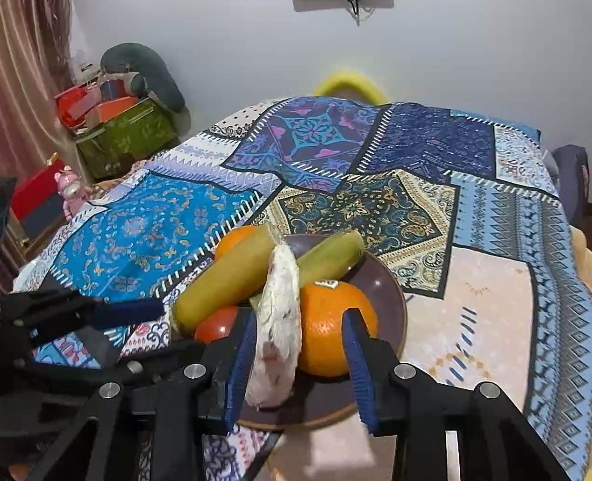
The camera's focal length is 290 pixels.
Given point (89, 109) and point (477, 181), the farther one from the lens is point (89, 109).
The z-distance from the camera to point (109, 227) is 33.6 centimetres.
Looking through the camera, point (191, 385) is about 6.7 centimetres away.
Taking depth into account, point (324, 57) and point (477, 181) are 102.7 centimetres apart.
